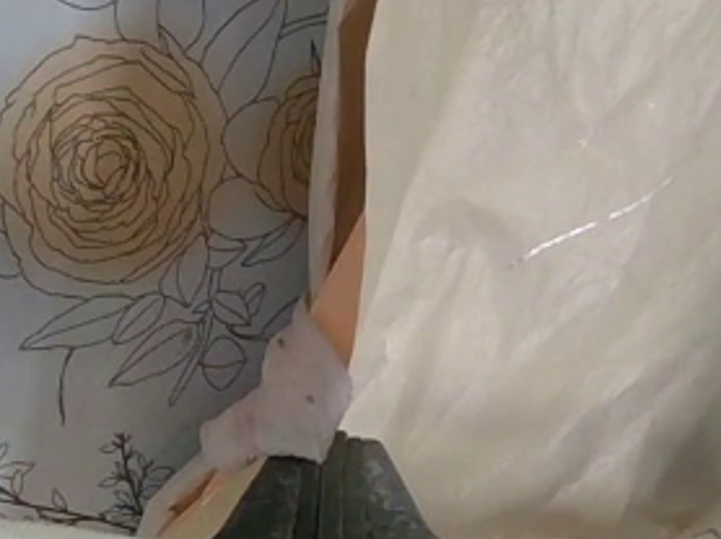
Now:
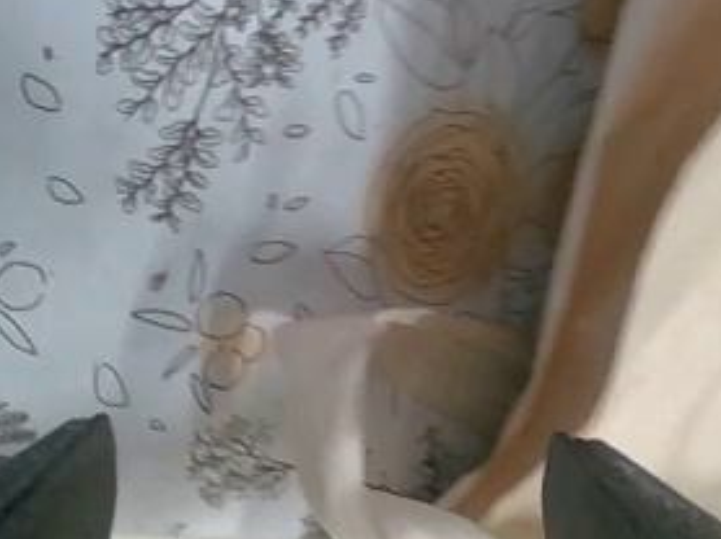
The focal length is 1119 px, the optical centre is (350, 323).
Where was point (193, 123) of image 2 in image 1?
out of view
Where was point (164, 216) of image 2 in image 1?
out of view
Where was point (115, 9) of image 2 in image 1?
out of view
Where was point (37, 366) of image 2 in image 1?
out of view
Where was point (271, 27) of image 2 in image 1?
out of view
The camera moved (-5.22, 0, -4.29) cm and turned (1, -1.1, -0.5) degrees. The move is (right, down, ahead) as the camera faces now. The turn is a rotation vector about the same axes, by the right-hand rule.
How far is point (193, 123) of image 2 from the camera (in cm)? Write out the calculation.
In image 1: out of view, so can't triangulate
Estimated depth ~ 17.9 cm
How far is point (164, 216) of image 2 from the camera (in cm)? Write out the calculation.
In image 1: out of view, so can't triangulate
Estimated depth ~ 18.2 cm
